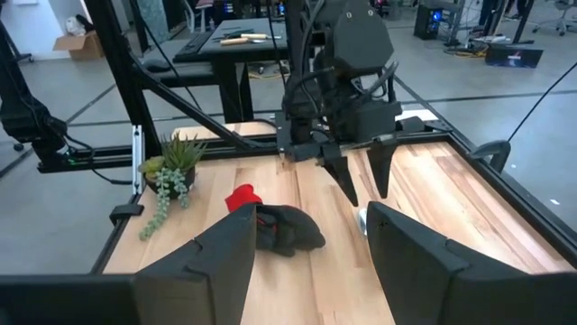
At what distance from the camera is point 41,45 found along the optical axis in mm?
4783

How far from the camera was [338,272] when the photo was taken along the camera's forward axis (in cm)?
44.5

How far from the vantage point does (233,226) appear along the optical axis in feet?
0.266

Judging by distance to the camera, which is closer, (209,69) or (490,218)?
(490,218)

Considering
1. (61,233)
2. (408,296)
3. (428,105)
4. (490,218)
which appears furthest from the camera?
(428,105)

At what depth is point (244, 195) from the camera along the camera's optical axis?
1.716ft

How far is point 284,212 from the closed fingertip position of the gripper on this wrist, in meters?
0.369

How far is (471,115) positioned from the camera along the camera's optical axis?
2.691 meters

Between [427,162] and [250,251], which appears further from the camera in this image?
[427,162]

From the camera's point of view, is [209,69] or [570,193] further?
[570,193]

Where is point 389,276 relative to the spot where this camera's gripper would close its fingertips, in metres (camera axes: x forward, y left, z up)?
(-0.022, -0.021, -0.015)

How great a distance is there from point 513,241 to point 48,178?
277.4 cm

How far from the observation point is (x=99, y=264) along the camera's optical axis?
1.571 feet

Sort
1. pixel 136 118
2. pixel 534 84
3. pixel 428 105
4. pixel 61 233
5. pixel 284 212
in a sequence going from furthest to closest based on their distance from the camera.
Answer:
pixel 534 84, pixel 428 105, pixel 61 233, pixel 136 118, pixel 284 212

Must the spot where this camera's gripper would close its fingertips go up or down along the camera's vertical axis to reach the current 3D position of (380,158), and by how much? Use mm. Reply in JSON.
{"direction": "up", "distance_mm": 27}

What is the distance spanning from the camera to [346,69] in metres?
0.318

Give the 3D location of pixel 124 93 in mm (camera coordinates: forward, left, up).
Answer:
(602, 335, 148)

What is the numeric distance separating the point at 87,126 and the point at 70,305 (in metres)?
3.471

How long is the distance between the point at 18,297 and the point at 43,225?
230.2 centimetres

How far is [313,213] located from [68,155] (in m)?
0.623

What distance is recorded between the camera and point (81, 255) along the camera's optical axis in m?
1.579

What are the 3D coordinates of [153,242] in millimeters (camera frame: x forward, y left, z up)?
(511, 233, -137)

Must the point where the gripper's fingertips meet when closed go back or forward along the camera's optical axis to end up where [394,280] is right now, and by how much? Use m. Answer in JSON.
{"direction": "back", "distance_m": 0.025}

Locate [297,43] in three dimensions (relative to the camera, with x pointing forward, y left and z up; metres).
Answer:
(0.593, -0.025, 0.246)

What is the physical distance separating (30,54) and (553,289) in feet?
21.699

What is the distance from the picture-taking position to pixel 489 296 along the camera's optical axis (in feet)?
0.166

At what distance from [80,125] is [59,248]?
1757 mm
